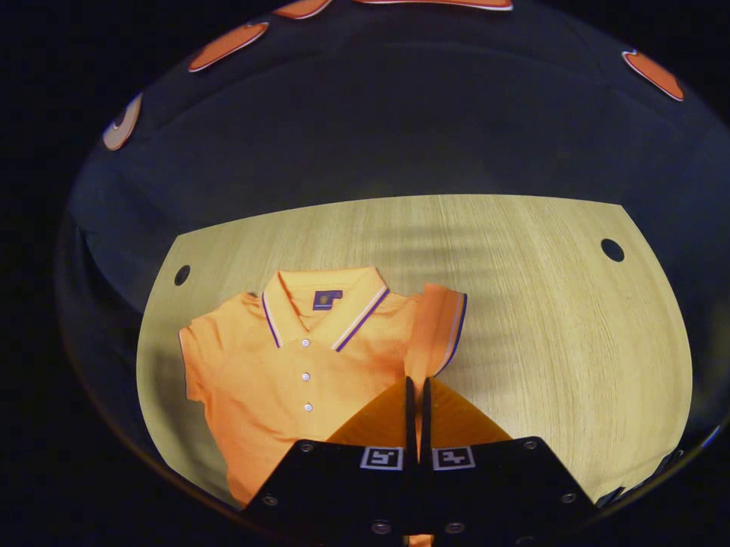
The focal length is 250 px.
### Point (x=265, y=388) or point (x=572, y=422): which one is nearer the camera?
point (x=572, y=422)

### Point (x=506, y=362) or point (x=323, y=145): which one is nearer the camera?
point (x=506, y=362)

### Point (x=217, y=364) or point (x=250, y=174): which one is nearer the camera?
point (x=217, y=364)

